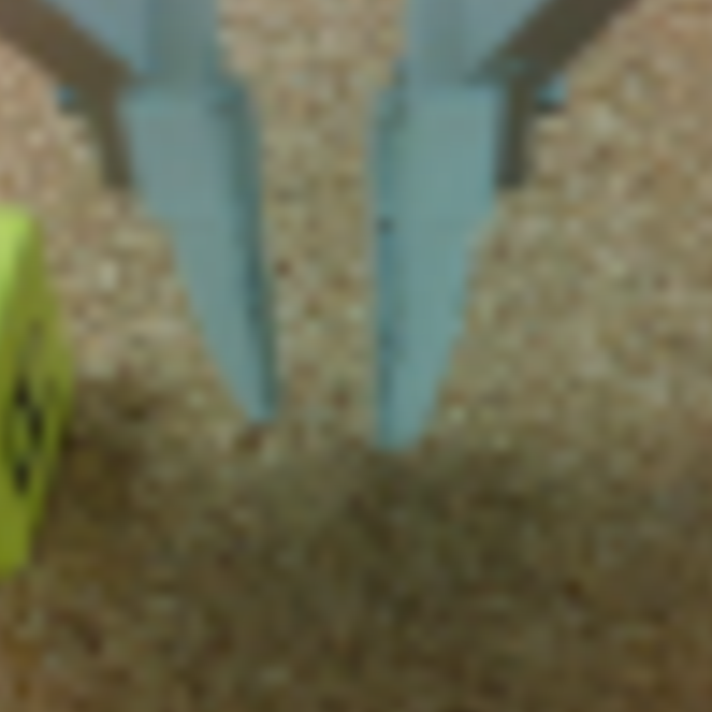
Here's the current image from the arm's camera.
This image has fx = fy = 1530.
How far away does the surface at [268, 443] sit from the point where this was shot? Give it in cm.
21.3

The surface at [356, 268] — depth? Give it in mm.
234

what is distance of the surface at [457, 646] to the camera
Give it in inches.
7.6

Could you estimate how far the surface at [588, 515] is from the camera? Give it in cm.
20.5

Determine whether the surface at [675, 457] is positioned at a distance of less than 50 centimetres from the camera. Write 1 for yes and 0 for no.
1

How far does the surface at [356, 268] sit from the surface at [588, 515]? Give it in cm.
5.5

